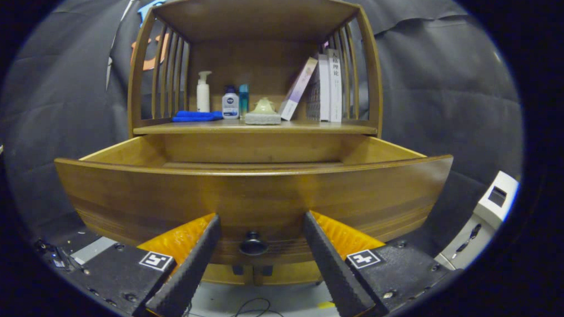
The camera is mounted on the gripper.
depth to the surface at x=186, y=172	12 centimetres
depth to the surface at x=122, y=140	85 centimetres
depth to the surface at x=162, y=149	40 centimetres
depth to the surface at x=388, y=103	88 centimetres
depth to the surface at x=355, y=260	7 centimetres
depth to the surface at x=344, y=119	52 centimetres
